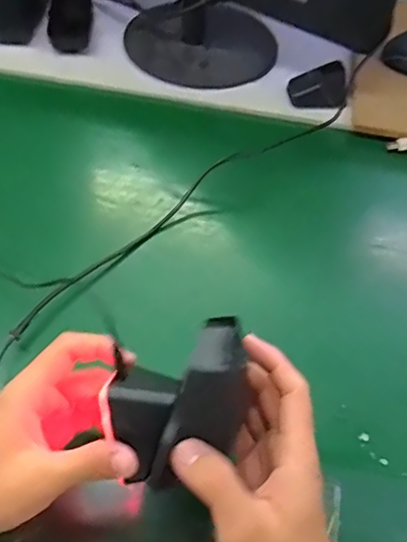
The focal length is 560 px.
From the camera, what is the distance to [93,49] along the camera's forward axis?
2.325 feet

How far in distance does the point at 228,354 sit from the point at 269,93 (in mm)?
467

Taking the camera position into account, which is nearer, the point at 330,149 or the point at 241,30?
the point at 330,149

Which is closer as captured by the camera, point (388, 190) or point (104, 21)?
point (388, 190)

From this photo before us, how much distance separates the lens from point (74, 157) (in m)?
0.63

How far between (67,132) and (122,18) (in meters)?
0.21

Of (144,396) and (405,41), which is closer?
(144,396)

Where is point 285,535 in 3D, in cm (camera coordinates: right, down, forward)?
(4.4, 14.1, 28.7)

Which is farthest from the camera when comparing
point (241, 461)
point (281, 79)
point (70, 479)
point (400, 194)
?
point (281, 79)

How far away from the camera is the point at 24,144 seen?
2.079 ft

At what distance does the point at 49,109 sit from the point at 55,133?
30 mm

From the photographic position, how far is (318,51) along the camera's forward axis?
2.236ft

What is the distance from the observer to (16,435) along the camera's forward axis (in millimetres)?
317

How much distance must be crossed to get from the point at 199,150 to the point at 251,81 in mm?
115

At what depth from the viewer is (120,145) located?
63.9 cm

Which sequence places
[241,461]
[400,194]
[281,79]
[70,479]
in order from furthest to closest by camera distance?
[281,79], [400,194], [241,461], [70,479]

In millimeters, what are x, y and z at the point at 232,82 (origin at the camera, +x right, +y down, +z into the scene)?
(35, -223, 681)

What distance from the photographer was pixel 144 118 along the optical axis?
653mm

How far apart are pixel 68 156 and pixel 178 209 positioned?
6.36 inches

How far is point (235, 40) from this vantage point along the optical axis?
2.329 feet

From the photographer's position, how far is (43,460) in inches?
12.28

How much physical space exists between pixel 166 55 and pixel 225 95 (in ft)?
0.30

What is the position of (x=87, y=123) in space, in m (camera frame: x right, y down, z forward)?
(-0.131, -0.165, 0.642)
